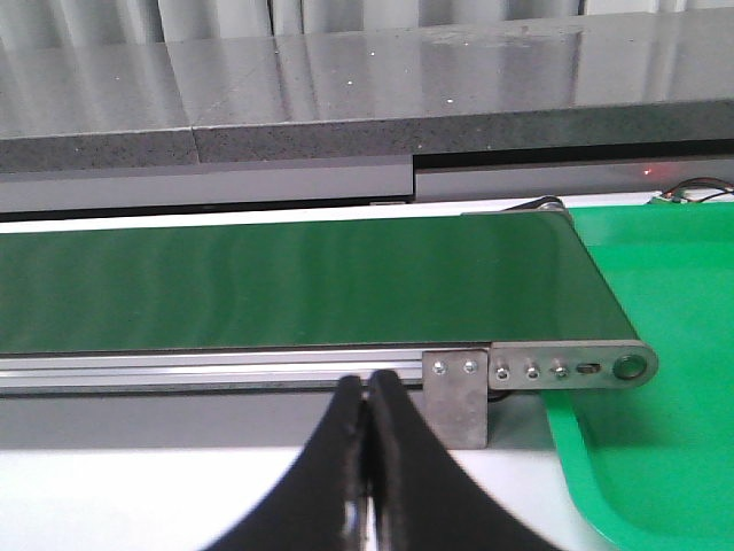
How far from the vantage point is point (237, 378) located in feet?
0.996

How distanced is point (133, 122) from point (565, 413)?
509 mm

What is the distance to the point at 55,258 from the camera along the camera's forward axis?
0.399 metres

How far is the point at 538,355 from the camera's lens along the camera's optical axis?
28.2 centimetres

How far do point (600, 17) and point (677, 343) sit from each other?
31.90 inches

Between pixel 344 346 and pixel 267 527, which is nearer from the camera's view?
pixel 267 527

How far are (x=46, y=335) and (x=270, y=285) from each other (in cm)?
12.7

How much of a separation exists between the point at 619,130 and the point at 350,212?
276 millimetres

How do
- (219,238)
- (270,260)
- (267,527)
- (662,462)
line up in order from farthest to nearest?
(219,238)
(270,260)
(662,462)
(267,527)

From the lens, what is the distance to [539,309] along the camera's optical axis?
12.18 inches

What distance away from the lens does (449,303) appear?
320mm

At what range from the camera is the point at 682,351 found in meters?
0.370

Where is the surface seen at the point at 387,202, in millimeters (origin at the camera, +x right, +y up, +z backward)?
(26, 65, -619)

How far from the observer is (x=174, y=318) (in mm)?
326

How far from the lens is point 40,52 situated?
1.024 m

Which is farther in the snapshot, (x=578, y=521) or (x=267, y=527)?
(x=578, y=521)

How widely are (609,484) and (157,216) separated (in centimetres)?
51.8

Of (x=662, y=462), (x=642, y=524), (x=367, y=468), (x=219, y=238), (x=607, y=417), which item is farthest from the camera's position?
(x=219, y=238)

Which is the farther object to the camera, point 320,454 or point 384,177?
point 384,177

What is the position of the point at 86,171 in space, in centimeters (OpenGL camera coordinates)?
(-29.2, 9.6, -60.1)

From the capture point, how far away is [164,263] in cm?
38.4

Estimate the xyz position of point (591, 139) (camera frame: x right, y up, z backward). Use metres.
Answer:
(0.222, 0.119, -0.553)

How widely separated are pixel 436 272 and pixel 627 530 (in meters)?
0.169
